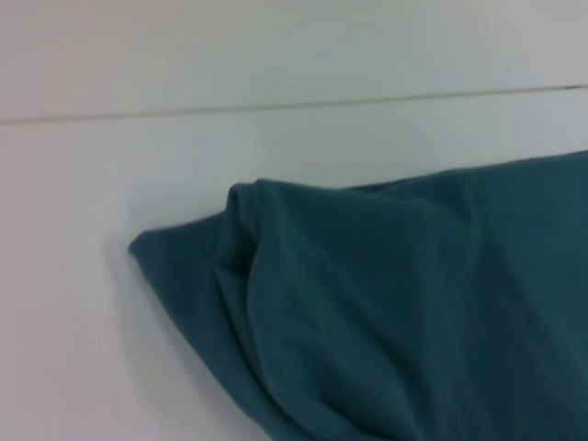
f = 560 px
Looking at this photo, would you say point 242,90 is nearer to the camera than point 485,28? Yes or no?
Yes.

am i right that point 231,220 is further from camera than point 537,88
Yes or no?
No.

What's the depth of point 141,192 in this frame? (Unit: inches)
10.7 inches.

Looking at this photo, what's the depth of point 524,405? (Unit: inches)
9.9 inches.

